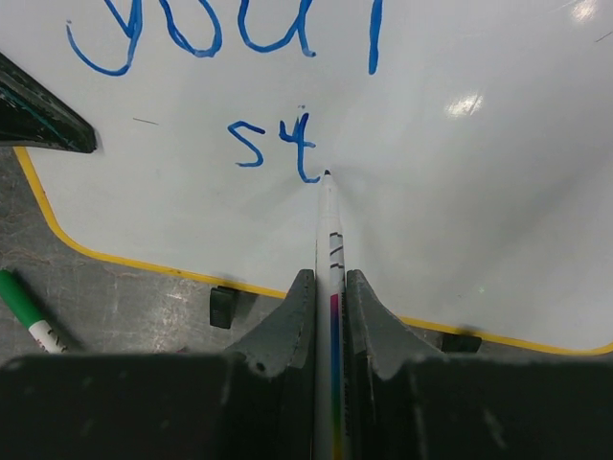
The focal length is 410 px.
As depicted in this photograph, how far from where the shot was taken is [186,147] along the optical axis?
0.638 feet

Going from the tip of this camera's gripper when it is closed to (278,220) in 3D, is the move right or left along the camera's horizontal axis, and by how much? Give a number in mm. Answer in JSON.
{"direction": "left", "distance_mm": 25}

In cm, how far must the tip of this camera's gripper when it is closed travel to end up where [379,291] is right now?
9.7

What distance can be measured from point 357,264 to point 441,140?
0.281ft

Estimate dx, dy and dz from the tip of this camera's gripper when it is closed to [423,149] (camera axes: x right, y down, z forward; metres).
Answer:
(0.039, -0.052, 0.022)

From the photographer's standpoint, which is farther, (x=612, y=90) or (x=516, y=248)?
(x=516, y=248)

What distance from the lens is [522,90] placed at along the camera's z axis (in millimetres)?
147

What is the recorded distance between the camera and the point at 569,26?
0.130m

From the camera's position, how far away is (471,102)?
154 mm

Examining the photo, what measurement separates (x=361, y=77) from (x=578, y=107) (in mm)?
82

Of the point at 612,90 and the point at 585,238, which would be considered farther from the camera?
the point at 585,238

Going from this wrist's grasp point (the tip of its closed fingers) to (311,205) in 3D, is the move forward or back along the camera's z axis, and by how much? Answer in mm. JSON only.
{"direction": "forward", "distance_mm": 56}

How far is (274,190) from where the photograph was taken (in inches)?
7.95

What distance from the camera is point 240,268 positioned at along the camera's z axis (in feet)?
0.811

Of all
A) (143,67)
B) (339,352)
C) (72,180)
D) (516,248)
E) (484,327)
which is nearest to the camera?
(339,352)

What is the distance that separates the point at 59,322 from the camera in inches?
11.06

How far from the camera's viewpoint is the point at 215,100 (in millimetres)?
175

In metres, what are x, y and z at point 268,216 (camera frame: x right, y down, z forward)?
(-0.019, -0.007, 0.215)

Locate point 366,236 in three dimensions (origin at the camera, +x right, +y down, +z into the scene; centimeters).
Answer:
(3.1, 0.3, 21.2)

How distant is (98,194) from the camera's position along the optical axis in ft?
0.739

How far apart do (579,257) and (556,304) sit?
0.038 meters

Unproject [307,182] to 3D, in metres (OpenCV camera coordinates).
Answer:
(0.001, -0.022, 0.195)

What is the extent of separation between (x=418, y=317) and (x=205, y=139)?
159mm

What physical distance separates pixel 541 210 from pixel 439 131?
6.4cm

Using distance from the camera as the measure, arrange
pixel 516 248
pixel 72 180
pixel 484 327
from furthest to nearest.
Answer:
pixel 484 327 > pixel 72 180 > pixel 516 248

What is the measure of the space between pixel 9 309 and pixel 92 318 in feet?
0.175

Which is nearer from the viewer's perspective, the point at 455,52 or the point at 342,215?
the point at 455,52
